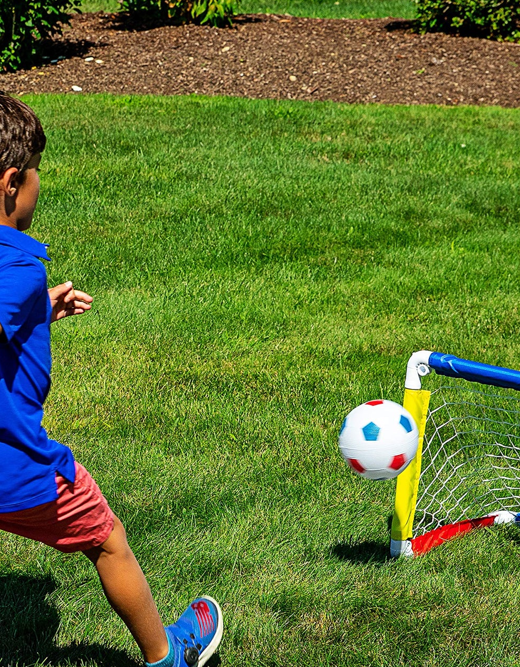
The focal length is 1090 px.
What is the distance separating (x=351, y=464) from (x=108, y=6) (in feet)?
50.3

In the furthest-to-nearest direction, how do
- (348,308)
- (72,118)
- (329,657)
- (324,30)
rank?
(324,30) > (72,118) > (348,308) > (329,657)

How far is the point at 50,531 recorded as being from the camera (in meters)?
2.99

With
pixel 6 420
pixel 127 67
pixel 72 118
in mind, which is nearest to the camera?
pixel 6 420

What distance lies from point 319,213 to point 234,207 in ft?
2.20

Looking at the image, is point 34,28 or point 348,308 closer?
point 348,308

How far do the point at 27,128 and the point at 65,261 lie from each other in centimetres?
465

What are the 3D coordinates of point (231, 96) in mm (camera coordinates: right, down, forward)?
(-296, -2497, 11716)

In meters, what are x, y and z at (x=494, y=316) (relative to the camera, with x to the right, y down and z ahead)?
(1.46, -0.10, 6.72)

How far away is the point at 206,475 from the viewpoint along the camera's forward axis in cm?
473

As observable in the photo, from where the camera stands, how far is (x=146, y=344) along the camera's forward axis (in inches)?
245

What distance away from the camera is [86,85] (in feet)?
38.9

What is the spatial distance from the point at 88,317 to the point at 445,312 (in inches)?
86.5

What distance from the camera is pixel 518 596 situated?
12.7 feet

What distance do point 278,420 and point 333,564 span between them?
1.30 m

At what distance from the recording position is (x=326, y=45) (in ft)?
45.2

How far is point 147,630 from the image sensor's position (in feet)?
10.5

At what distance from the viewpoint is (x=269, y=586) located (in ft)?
12.8

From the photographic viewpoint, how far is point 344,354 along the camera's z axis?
20.1 ft

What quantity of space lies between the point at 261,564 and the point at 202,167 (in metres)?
5.99

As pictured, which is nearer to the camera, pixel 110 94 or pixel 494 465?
pixel 494 465

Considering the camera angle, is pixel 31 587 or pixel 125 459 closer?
pixel 31 587

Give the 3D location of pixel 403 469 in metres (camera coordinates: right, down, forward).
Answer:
(0.52, 0.49, 3.88)
